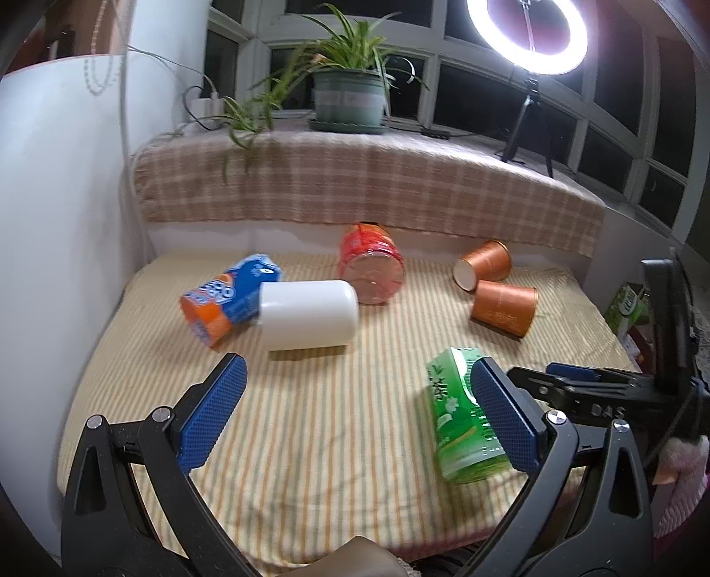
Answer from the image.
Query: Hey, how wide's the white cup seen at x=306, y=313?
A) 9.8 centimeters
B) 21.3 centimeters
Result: A
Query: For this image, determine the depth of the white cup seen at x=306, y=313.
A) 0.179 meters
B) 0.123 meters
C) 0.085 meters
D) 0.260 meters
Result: D
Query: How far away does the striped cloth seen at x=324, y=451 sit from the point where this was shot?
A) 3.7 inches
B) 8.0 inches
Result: B
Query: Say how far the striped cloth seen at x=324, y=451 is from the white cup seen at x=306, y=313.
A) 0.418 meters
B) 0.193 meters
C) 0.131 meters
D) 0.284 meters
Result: C
